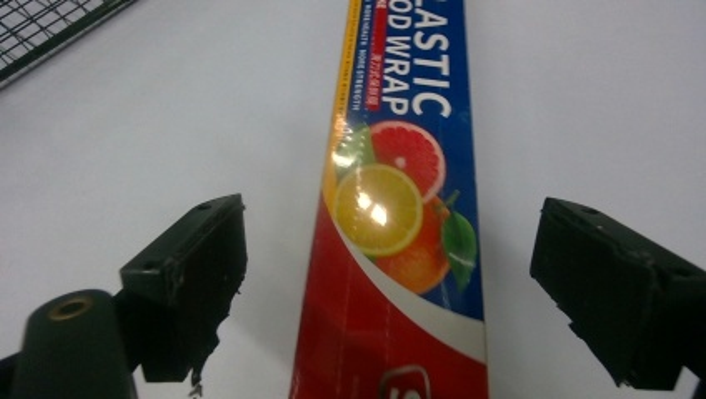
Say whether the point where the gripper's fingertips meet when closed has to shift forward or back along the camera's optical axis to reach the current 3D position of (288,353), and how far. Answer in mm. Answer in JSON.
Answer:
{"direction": "forward", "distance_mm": 37}

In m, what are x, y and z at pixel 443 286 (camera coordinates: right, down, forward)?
(0.028, 0.027, 0.111)

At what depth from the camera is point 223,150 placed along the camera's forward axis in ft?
0.627

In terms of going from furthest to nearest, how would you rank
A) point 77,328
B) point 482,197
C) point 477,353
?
point 482,197
point 477,353
point 77,328

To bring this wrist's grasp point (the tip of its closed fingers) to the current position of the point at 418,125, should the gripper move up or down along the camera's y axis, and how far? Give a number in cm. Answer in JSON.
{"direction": "up", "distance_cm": 3.4}

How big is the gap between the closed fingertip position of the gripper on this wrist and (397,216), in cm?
1.0

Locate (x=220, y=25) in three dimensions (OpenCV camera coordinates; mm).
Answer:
(-84, -111, 230)

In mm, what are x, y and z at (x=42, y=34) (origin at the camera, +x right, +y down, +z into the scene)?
(-188, -100, 218)

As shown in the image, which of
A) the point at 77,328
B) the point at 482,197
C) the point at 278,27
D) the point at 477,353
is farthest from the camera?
the point at 278,27

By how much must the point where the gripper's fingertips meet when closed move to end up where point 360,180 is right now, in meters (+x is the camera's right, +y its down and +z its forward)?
(-0.006, -0.013, 0.013)

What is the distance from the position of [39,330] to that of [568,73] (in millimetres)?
263

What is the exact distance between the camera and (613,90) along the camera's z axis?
215mm

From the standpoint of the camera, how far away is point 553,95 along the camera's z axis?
0.213 meters

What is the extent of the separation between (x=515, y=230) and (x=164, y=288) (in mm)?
159

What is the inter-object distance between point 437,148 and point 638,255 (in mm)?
75

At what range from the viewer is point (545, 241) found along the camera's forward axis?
8.9cm

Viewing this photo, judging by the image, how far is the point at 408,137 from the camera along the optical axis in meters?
0.134

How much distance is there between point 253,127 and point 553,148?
0.164 m

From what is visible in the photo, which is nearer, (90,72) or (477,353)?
(477,353)

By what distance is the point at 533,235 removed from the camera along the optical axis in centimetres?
17.4

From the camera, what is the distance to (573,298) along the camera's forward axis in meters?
0.081

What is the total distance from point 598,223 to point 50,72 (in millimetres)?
276

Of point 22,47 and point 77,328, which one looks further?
point 22,47

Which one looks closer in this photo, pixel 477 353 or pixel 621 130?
pixel 477 353

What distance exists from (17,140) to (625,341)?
265 millimetres

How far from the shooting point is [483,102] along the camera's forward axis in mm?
209

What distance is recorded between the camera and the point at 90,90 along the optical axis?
0.673 ft
